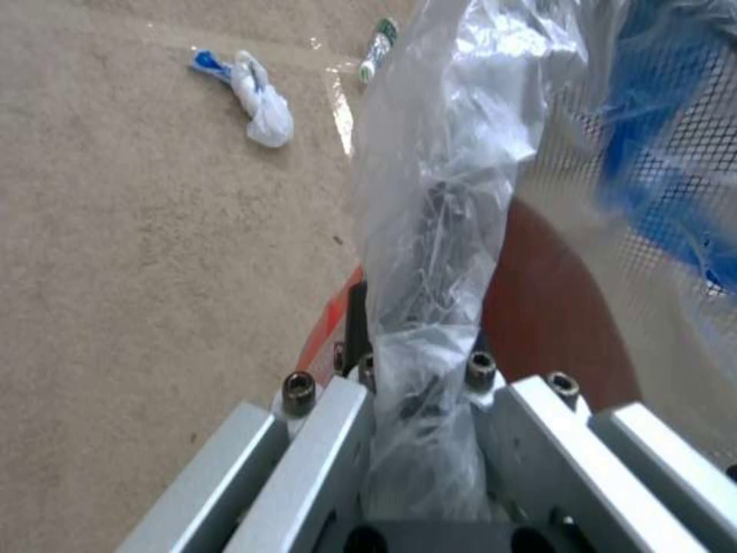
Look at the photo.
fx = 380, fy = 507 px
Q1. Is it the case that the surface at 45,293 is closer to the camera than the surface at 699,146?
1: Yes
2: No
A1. 2

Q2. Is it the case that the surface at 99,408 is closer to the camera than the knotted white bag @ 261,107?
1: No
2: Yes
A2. 2

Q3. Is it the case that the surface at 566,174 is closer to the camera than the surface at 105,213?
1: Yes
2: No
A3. 1

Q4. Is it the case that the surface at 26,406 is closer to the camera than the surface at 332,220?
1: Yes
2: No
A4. 1

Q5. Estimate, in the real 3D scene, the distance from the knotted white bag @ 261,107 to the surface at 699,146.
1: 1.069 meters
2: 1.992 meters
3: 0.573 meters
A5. 3

